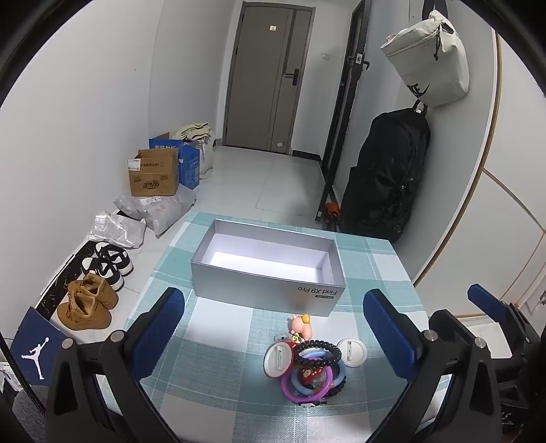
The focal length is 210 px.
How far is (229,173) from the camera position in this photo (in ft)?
5.609

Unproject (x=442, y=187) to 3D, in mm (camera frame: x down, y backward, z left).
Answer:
(-113, -393, -428)

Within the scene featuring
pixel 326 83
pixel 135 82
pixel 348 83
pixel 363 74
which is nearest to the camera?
pixel 135 82

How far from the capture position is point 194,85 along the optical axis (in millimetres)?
1381

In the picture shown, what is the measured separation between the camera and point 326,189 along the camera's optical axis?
3.721 ft

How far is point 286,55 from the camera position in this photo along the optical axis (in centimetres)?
172.0

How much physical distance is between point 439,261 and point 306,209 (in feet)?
3.307

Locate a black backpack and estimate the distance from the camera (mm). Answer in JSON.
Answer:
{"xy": [385, 177], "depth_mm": 478}

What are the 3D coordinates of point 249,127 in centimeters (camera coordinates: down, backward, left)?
(-125.9, -228.3, 27.3)

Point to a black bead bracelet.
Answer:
(319,351)

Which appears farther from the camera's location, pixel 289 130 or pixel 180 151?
pixel 289 130

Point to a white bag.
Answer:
(430, 65)

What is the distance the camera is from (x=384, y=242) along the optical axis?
0.427m

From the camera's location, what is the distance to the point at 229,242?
317 mm

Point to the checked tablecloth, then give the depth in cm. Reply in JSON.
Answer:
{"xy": [221, 357], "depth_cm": 19.3}

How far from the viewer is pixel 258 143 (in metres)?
2.392

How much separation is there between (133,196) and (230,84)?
1860 mm

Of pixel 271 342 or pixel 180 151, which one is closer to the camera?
pixel 271 342

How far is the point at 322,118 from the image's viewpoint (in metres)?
2.126

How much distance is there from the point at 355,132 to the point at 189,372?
1388 mm

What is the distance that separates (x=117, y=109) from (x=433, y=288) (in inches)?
57.83

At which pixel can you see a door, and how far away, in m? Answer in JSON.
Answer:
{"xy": [269, 75], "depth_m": 1.888}
